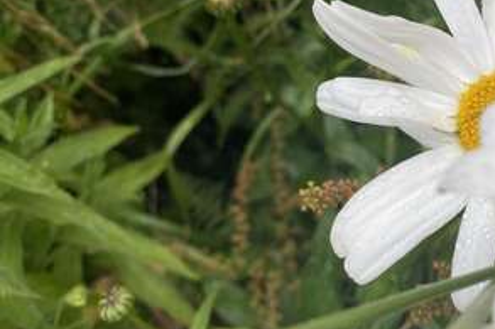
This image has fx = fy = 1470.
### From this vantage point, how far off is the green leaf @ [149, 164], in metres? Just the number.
0.343

